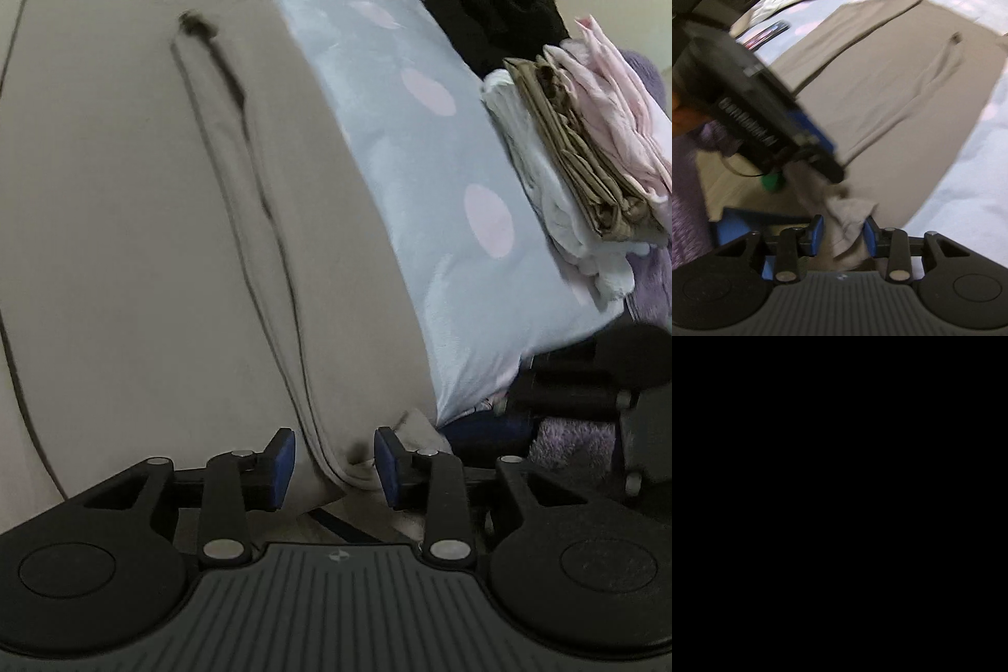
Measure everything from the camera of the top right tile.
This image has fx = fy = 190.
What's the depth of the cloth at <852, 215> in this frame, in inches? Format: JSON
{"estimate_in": 6.0}
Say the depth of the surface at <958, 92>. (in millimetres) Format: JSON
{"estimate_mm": 193}
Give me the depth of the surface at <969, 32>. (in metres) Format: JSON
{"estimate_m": 0.239}
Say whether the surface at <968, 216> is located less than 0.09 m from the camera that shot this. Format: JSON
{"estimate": false}
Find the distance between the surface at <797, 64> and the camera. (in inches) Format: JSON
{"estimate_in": 10.7}
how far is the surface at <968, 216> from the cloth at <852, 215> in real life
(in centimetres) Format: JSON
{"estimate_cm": 11.2}
